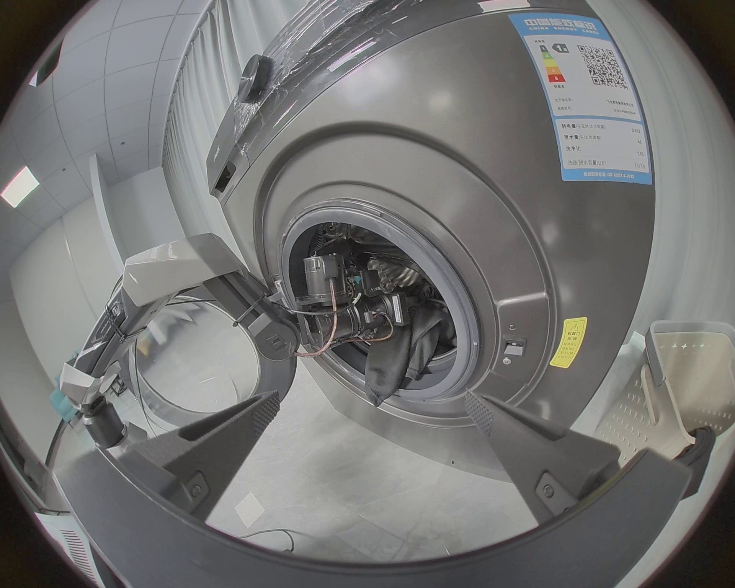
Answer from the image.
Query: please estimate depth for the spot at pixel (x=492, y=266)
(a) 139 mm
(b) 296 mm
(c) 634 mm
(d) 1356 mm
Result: (a)
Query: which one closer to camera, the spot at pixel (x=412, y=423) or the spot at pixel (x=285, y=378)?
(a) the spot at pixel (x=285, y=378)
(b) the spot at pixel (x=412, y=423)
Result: (b)
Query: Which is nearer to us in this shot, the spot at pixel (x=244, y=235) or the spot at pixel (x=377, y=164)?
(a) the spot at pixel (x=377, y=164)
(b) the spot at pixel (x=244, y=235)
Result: (a)
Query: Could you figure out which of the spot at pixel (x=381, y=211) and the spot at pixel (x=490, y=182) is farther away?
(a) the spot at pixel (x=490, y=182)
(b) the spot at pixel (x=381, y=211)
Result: (b)
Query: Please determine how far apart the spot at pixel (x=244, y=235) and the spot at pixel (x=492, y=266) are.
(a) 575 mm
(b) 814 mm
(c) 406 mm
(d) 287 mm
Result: (c)
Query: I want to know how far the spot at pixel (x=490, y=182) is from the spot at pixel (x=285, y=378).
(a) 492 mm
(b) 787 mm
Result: (a)
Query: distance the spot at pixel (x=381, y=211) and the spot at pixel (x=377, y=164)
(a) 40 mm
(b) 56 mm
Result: (a)
